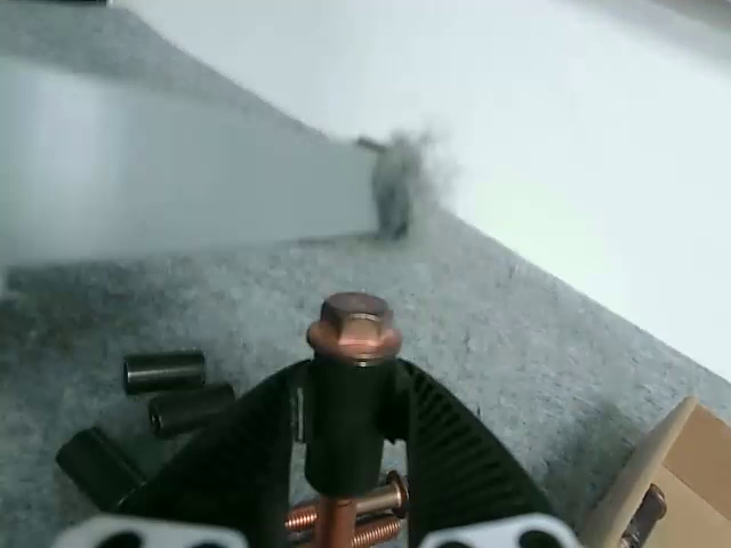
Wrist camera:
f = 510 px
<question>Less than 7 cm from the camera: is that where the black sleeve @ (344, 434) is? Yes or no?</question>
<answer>no</answer>
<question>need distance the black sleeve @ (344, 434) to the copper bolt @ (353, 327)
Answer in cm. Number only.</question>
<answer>2.5</answer>
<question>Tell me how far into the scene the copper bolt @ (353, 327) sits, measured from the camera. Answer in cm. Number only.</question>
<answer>10.6</answer>
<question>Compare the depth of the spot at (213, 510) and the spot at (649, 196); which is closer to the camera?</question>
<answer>spot at (213, 510)</answer>
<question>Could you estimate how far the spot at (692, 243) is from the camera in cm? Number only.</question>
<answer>40.4</answer>
